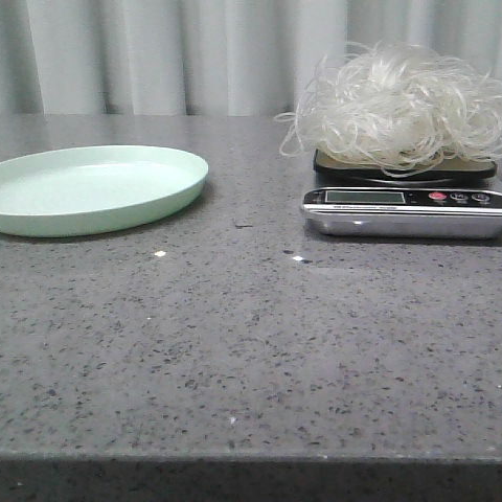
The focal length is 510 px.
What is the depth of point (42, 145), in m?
0.88
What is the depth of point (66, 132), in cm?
77.9
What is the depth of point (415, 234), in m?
0.33
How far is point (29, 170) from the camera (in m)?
0.46
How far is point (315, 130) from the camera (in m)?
0.38
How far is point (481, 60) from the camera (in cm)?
78.7
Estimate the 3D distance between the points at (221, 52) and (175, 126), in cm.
13.2
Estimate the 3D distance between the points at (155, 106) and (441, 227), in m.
0.57
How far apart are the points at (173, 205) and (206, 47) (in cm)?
50.3
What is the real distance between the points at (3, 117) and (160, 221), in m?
0.58
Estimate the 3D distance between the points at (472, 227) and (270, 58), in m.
0.55
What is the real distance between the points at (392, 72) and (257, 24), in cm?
42.3
